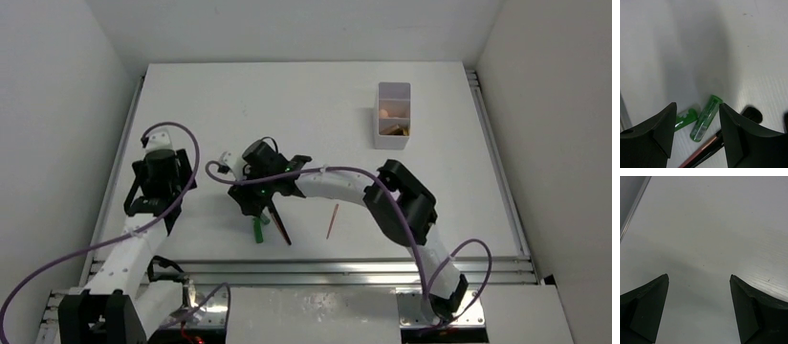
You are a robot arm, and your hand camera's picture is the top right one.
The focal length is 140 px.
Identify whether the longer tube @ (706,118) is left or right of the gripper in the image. The longer tube @ (706,118)? right.
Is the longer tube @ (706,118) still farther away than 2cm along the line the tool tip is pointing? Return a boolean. false
